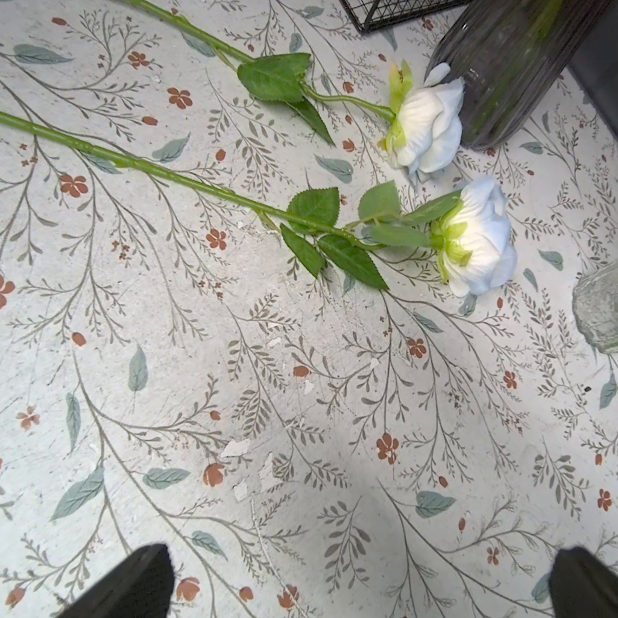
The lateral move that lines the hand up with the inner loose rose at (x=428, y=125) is 43 millimetres to the right.
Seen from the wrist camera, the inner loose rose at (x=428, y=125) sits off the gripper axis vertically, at 84 millimetres up.
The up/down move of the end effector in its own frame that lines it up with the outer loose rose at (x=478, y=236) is 16 millimetres up.
